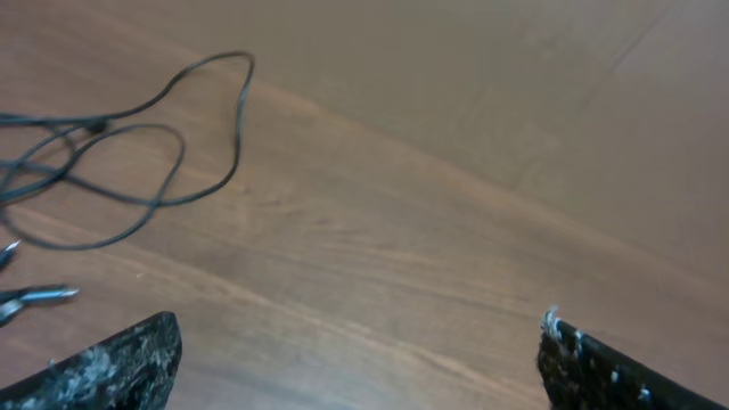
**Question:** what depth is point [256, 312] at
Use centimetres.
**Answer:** 31.2 cm.

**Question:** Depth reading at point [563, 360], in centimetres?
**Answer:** 8.6 cm.

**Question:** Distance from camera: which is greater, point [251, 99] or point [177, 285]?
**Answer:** Point [251, 99].

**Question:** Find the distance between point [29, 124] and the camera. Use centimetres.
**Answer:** 35.7 cm.

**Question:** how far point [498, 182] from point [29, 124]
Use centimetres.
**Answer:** 64.6 cm.

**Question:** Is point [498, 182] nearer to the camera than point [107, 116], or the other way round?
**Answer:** Point [107, 116].

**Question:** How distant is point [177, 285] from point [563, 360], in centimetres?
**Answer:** 29.6 cm.

